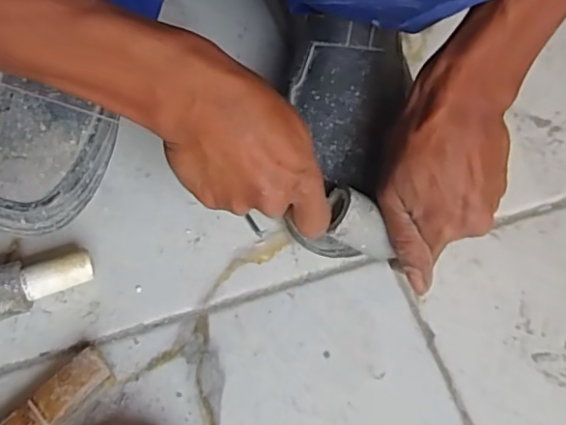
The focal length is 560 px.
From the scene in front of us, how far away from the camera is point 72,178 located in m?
0.35

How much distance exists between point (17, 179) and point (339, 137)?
21.6 centimetres

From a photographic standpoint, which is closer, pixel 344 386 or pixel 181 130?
pixel 181 130

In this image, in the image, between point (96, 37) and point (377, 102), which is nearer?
point (96, 37)

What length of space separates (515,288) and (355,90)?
0.17 metres

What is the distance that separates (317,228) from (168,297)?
0.11m

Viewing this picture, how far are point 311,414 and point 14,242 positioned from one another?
0.743 feet

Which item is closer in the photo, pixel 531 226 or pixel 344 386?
pixel 344 386

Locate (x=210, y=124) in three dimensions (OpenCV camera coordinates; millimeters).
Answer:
(-39, -46, 285)

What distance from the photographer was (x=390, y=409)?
1.202ft

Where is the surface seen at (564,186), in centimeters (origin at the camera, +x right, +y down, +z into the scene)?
(20.5, -2.2, 44.3)

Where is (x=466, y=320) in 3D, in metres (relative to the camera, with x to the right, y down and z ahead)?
(0.118, 0.069, 0.397)

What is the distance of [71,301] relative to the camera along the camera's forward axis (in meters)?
0.36

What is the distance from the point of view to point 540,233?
0.43 m

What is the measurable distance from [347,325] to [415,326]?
0.04 metres

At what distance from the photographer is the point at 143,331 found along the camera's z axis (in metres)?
0.36

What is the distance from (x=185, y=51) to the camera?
10.54 inches

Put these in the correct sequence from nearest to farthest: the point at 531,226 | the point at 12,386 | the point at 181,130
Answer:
the point at 181,130 < the point at 12,386 < the point at 531,226

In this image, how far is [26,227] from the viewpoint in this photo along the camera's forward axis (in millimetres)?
346

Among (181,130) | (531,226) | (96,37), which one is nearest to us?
(96,37)

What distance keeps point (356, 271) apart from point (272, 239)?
61 mm

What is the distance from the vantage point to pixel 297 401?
0.36 m

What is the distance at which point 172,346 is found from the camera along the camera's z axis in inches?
14.32
